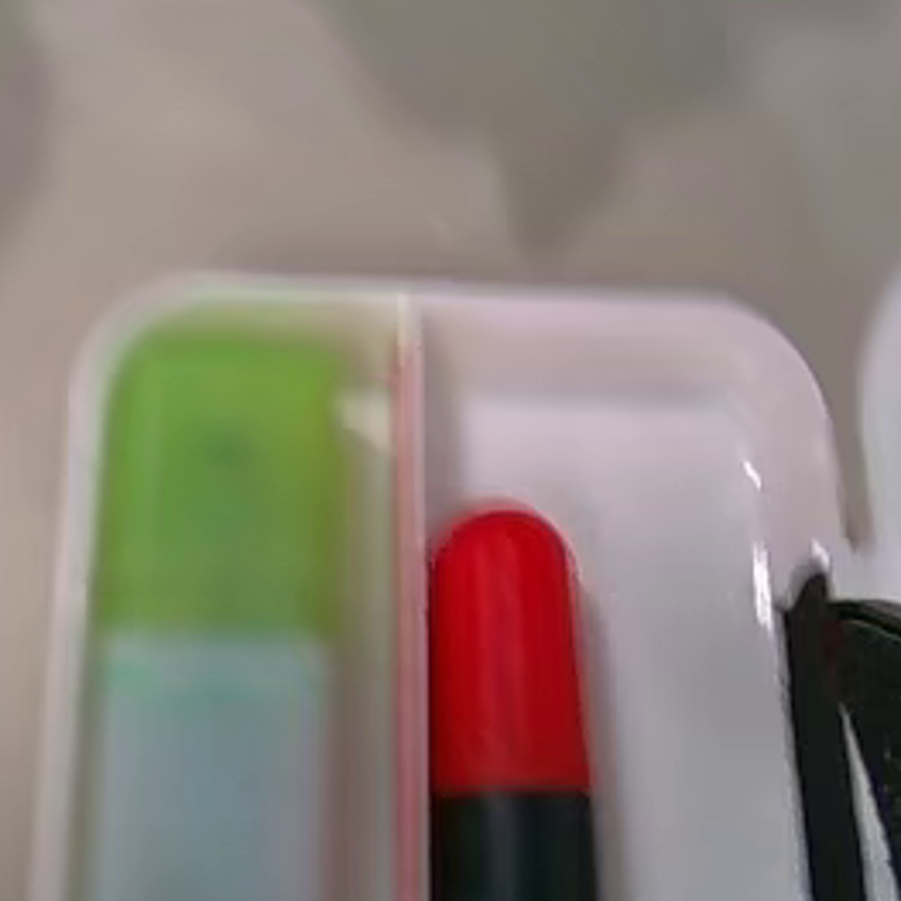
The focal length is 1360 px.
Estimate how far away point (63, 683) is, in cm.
16.7
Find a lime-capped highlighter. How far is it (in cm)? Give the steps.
Location: (224, 501)
Endpoints: (79, 838), (322, 850)
Span in the image = √((322 − 79)² + (850 − 838)²) = 243 px
Actual span ≈ 2.9 cm
Depth = focal length × actual span / span in the image = 1360 × 2.9 / 243 = 16.2 cm
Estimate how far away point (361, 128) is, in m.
0.196
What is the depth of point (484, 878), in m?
0.148
